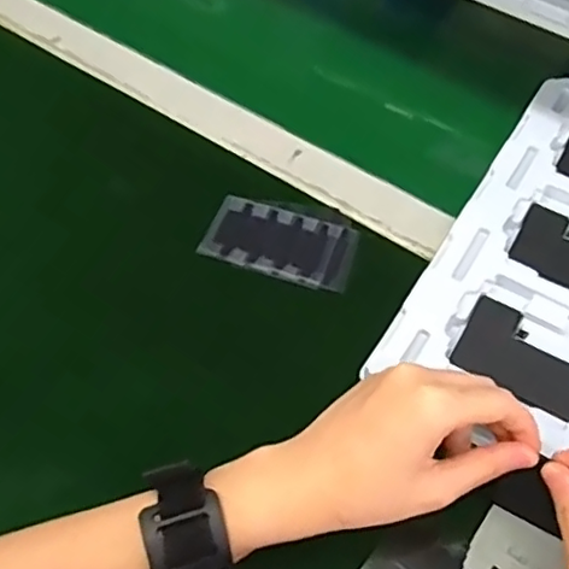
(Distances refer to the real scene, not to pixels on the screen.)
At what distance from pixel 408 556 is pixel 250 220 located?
240mm

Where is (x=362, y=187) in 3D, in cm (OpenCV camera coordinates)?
(5.8, -6.9, 49.9)

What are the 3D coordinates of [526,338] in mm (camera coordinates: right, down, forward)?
(150, 33, 417)

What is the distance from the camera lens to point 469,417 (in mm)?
305

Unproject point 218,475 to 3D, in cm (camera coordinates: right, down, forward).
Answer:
(-2.9, 9.0, 33.0)

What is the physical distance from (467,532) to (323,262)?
0.627 feet

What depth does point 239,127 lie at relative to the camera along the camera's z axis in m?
0.525

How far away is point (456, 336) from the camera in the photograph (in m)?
0.418

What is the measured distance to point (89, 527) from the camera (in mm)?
334

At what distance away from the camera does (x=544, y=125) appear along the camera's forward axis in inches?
20.15

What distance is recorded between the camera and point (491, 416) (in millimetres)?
308

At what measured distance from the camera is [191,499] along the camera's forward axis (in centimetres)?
31.3

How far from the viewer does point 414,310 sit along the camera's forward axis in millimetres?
422

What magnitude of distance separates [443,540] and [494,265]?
176mm

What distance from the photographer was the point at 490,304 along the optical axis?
430mm
